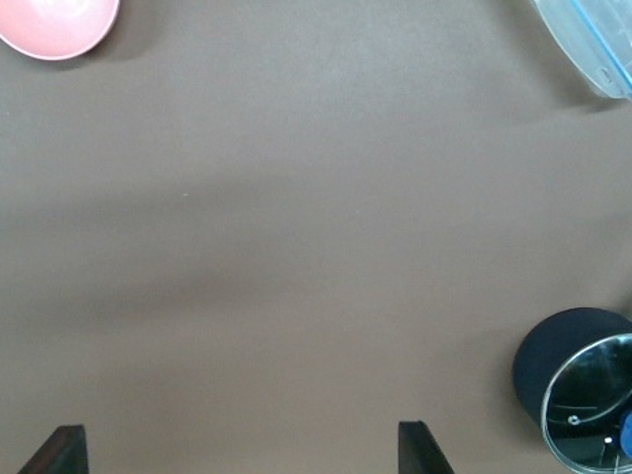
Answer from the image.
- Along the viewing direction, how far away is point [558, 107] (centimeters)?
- 57.0 cm, roughly.
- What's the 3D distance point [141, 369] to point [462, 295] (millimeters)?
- About 383 mm, straight-line.
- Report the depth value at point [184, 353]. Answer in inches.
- Around 24.0 in.
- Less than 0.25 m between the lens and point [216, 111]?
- No.
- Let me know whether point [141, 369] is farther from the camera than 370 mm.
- Yes.
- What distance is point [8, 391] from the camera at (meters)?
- Approximately 0.607 m.
